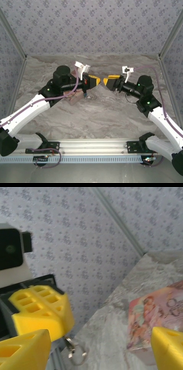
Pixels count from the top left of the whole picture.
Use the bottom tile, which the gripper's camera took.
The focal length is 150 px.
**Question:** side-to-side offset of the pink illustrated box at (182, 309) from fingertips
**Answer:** right by 20.1 cm

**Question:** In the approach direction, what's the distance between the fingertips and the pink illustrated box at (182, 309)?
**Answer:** approx. 21.9 cm

